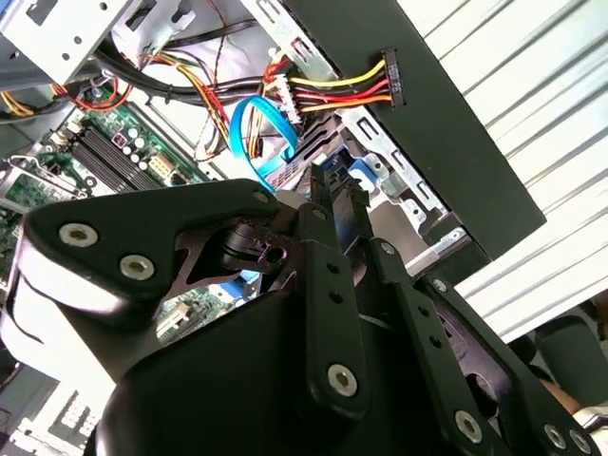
depth of the spot at pixel (x=229, y=85)
Roughly is fine. Answer: 0.28 metres from the camera.
depth of the spot at pixel (x=38, y=61)
Roughly is fine. Answer: 0.18 metres from the camera.
depth of the spot at pixel (x=466, y=272)
Roughly is fine. Answer: 0.22 metres from the camera.
depth of the spot at pixel (x=134, y=108)
Roughly is fine. Answer: 0.34 metres from the camera.
depth of the spot at pixel (x=587, y=142)
Roughly is fine. Answer: 0.36 metres from the camera.
depth of the spot at pixel (x=571, y=258)
Roughly is fine. Answer: 0.42 metres from the camera.
Please report the distance between the lens and the spot at pixel (x=403, y=195). Roughly is fine. Answer: Maybe 0.22 metres.
distance from the spot at pixel (x=466, y=272) to the spot at pixel (x=38, y=61)? Roughly is fine. Answer: Around 0.25 metres, point to point.
